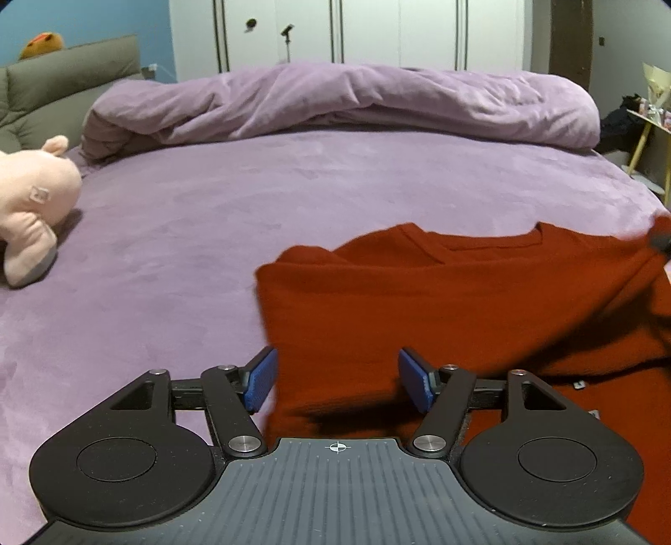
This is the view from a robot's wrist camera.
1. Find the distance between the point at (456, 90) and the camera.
Around 626 mm
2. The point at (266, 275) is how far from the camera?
Around 268 mm
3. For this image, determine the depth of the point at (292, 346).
Around 196 mm
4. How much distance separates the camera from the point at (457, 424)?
Around 68 mm
